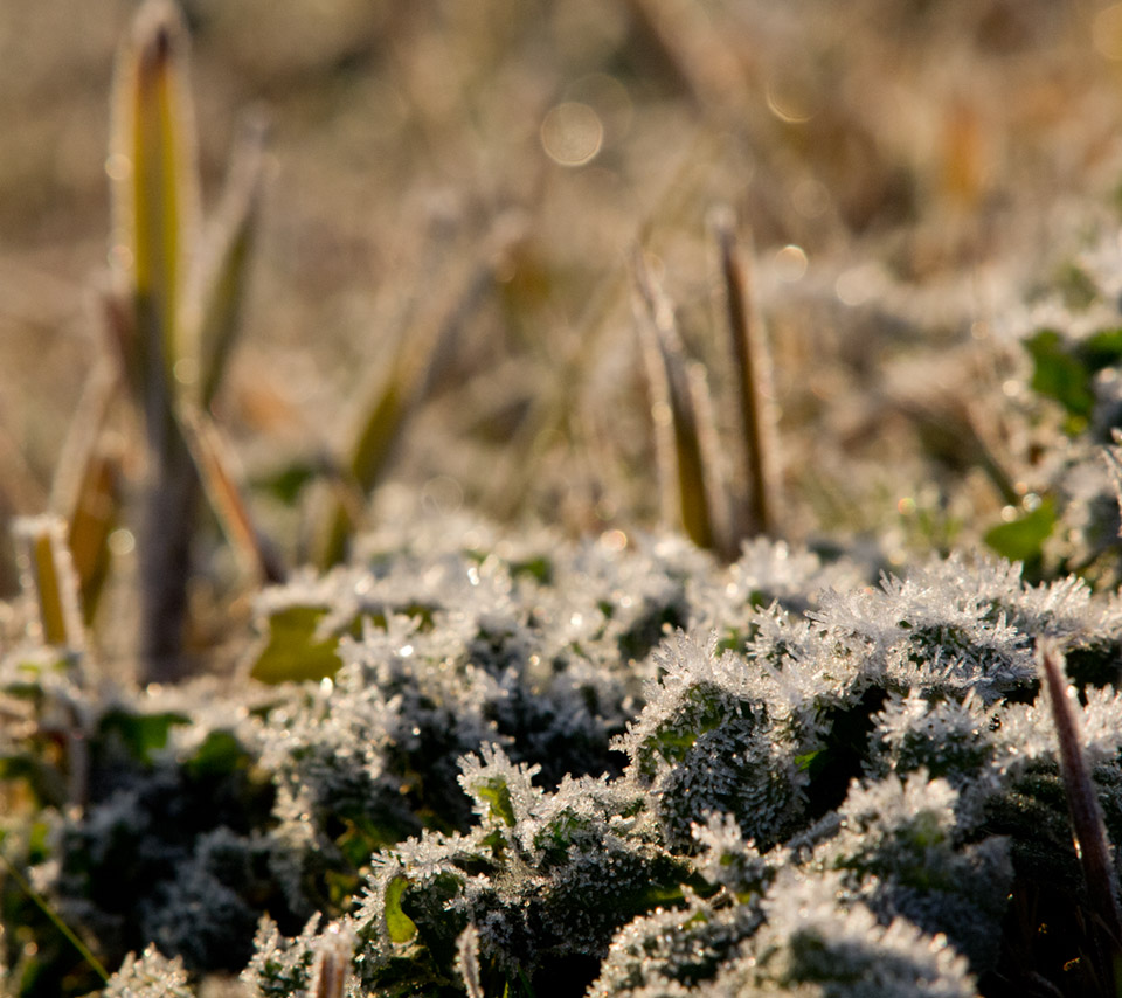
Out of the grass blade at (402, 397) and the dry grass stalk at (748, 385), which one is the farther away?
the grass blade

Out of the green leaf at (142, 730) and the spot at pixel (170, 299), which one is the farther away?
the spot at pixel (170, 299)

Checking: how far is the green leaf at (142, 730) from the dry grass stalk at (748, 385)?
5.6 centimeters

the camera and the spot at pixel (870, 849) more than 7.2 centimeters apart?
yes

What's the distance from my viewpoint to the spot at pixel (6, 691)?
11.9 centimeters

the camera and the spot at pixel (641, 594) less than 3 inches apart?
no

